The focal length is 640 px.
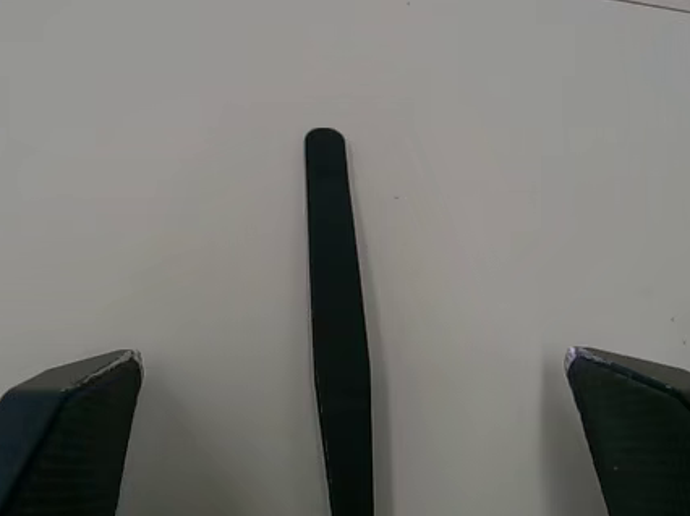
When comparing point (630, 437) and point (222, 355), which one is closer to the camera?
point (630, 437)

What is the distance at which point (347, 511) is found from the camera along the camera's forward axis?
9.6 cm

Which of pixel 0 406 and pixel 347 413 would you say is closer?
pixel 0 406

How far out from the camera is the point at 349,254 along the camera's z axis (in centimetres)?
12.1

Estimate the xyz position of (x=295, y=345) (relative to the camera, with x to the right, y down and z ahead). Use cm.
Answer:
(-0.9, 1.5, 11.1)

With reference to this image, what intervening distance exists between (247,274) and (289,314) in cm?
1.1

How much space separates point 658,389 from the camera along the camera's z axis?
0.078 m

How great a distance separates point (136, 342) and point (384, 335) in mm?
44

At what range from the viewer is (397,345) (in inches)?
4.60

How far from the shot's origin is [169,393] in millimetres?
103

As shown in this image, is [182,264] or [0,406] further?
[182,264]

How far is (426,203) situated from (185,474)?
0.241 feet

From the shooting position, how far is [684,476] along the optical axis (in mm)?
71

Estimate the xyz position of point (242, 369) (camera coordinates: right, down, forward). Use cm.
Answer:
(-1.8, 1.9, 10.7)

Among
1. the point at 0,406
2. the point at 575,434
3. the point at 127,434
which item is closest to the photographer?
the point at 0,406

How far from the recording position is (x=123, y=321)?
0.353ft

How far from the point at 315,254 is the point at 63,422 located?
0.203ft

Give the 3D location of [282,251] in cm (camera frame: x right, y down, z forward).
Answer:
(-1.2, -0.1, 12.2)

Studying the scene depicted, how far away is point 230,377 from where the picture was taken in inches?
4.15

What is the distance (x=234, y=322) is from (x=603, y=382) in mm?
60

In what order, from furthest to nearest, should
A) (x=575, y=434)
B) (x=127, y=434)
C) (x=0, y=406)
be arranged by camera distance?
(x=575, y=434)
(x=127, y=434)
(x=0, y=406)

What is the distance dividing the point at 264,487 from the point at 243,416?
0.012 m

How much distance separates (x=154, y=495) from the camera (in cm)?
9.5
